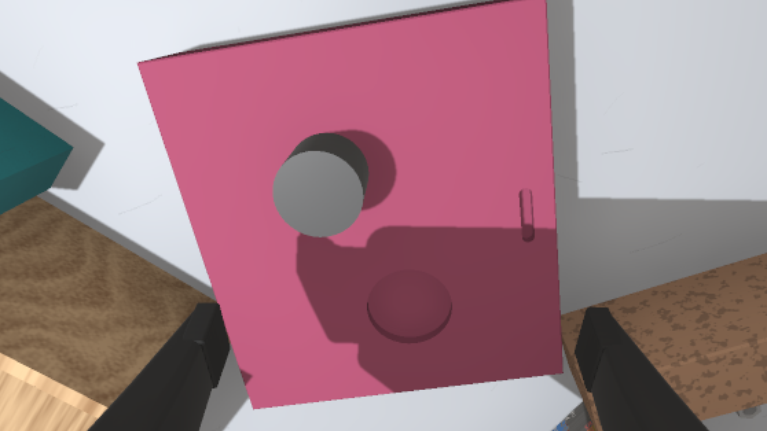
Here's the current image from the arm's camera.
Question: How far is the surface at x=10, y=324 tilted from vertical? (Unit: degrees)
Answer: 0

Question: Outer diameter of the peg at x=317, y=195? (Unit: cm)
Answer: 2.6

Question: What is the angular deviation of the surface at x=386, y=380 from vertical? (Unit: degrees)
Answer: 90

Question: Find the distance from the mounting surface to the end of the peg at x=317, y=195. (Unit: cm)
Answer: 2.3

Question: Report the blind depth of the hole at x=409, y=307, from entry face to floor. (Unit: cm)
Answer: 0.4

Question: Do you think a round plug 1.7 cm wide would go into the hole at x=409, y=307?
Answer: yes

